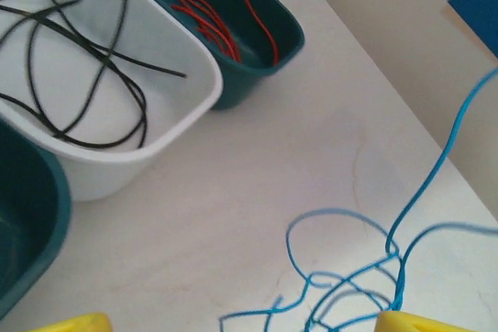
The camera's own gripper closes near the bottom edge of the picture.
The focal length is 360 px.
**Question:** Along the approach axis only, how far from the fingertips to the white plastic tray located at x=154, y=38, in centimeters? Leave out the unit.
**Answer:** 24.2

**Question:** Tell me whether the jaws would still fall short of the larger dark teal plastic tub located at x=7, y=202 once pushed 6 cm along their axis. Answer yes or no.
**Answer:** yes

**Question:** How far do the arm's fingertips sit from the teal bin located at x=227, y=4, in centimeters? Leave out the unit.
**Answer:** 40.7

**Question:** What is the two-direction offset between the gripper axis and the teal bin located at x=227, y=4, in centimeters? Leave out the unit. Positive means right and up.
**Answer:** [-1.5, 9.3]

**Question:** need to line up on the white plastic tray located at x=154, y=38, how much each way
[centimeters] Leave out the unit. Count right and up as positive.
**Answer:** [-6.9, 6.1]

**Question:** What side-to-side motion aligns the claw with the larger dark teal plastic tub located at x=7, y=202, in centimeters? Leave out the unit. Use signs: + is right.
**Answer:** -12.8

